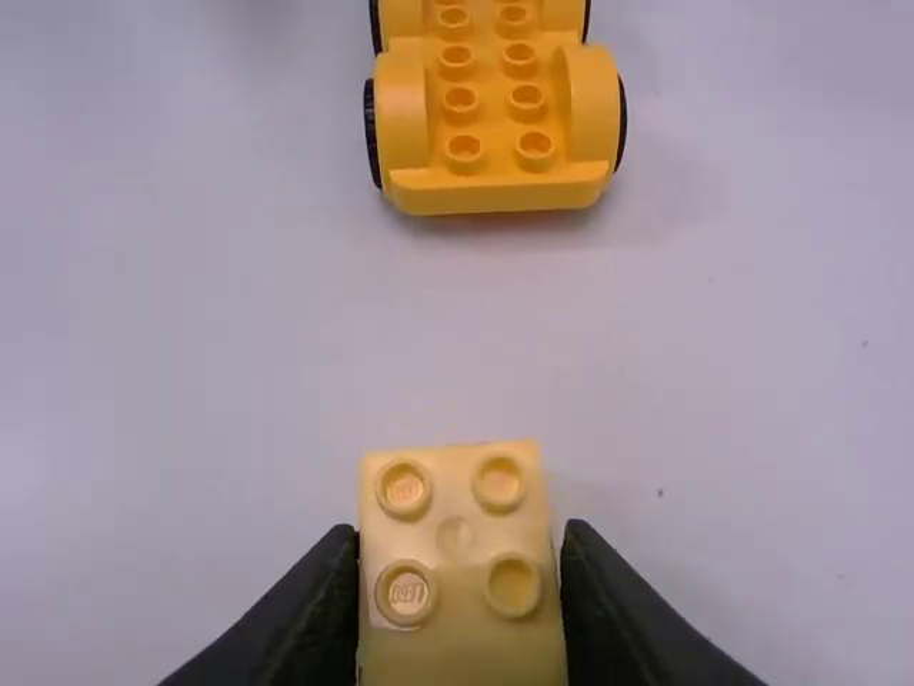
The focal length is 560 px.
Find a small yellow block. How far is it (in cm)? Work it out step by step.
Pixel: (454, 550)
Edges: (360, 563), (557, 563)
Size in the image = 557 - 360 = 197 px
True size ~ 3.1 cm
Depth = focal length * true size / size in the image = 560 * 3.1 / 197 = 8.8 cm
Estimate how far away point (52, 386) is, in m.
0.126
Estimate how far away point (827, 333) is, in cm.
13.0
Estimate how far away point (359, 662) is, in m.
0.083
